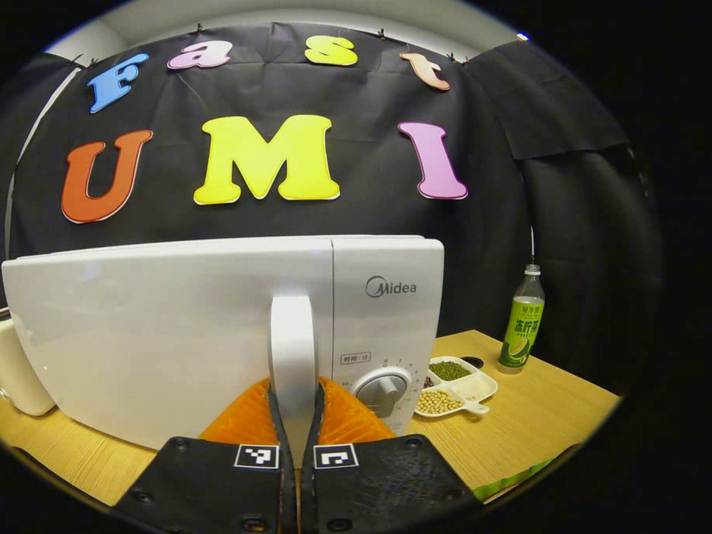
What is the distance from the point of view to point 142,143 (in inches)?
14.61

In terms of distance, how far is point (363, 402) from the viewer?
13.6 cm

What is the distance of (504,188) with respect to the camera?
0.693 m

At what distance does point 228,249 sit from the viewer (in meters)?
0.109

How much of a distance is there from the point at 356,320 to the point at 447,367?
332 millimetres

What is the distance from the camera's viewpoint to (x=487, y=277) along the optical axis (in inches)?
25.12

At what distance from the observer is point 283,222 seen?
0.507 meters

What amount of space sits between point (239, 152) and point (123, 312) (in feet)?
1.721

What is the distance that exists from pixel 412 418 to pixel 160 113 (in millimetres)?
901

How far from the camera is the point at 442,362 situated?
394 mm

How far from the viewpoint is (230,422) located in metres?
0.076

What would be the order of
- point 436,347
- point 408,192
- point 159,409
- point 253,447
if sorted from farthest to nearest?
point 408,192
point 436,347
point 159,409
point 253,447

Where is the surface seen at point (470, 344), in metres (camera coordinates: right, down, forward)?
(0.260, 0.185, 0.485)

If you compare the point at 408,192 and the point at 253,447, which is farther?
the point at 408,192

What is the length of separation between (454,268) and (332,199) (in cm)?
36.3

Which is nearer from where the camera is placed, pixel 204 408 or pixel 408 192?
pixel 204 408

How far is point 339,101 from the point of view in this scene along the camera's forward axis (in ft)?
1.814

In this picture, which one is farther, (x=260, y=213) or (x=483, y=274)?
(x=483, y=274)

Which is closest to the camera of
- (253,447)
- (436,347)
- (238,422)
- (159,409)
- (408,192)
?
(253,447)

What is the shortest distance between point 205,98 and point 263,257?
0.685 m

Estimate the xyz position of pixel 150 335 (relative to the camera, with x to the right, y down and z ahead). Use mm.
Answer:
(-111, 44, 98)

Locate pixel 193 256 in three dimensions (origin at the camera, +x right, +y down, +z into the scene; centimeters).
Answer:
(-7.8, -0.6, 10.3)

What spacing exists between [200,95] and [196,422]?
783mm
